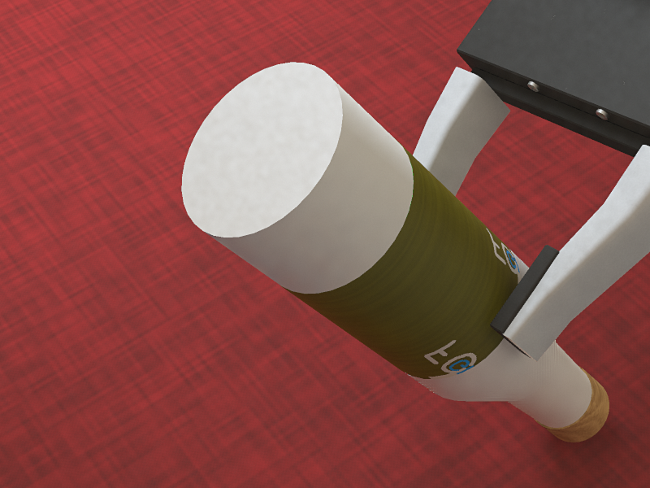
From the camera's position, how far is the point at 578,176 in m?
0.624

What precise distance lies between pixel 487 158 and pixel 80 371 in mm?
239

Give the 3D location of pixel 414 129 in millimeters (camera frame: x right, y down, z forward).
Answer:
(49, -62, 651)

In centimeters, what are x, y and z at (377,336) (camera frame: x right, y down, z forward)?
(1.7, 3.1, 39.7)

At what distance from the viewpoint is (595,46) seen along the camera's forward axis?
17.08 inches

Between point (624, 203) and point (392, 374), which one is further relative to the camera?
point (392, 374)

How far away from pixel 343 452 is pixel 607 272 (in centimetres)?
16.6

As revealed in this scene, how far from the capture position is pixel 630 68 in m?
0.420

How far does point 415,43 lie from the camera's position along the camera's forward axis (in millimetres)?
697

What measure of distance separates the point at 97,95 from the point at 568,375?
1.086ft

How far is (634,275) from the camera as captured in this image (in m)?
0.580

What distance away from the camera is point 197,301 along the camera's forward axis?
580 millimetres

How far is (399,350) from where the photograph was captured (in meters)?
0.406

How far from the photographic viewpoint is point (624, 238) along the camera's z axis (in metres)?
0.401

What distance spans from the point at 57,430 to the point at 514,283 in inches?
9.11

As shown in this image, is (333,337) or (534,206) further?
(534,206)

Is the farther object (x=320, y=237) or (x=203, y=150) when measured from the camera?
(x=203, y=150)
